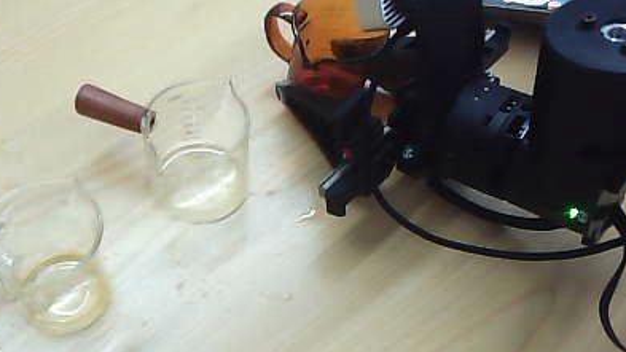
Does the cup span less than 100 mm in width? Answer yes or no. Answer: Yes.
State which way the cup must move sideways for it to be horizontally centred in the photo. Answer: Right.
